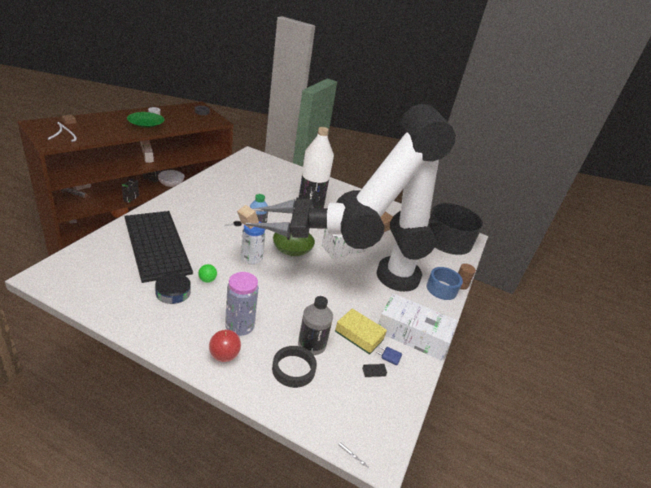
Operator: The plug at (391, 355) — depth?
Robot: ~1.11 m
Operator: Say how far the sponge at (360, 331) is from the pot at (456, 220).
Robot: ~0.69 m
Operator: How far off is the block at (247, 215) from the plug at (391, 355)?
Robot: ~0.48 m
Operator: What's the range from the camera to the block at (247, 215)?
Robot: ~1.13 m
